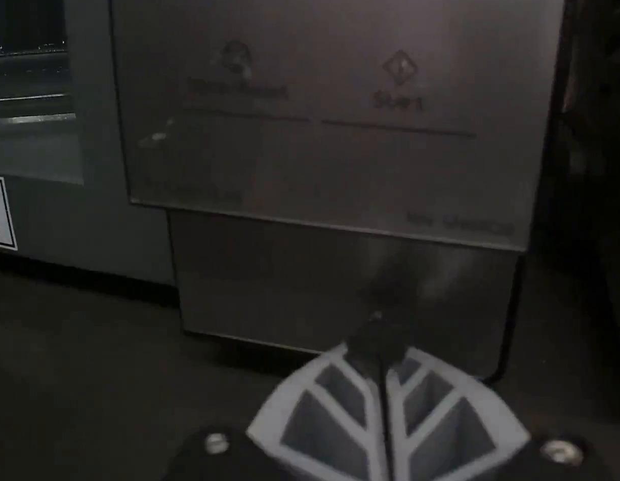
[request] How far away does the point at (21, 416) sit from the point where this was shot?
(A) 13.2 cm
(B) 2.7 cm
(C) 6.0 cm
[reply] A
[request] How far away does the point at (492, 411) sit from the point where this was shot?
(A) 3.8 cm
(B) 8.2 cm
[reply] B
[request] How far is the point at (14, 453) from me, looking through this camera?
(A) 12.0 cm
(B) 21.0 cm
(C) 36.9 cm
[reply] A
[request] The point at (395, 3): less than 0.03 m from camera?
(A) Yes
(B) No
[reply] B
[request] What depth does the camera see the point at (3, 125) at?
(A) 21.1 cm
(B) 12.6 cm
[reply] A
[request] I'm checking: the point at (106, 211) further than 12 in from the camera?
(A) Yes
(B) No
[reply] B
